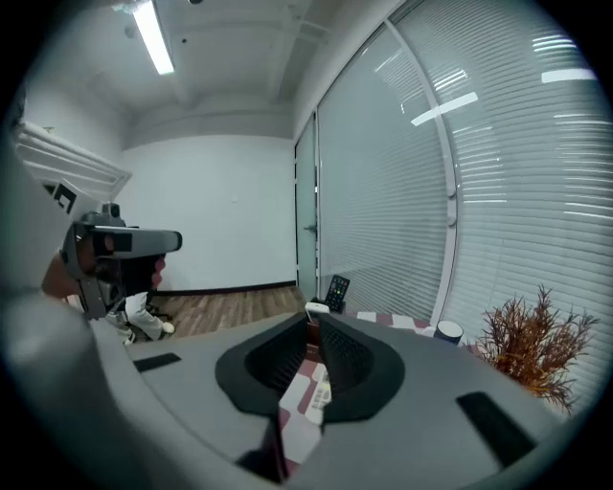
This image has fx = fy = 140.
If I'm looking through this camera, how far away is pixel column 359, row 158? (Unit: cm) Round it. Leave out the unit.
79
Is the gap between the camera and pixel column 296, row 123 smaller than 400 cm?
Yes
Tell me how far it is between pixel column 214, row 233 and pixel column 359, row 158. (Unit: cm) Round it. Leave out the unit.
211
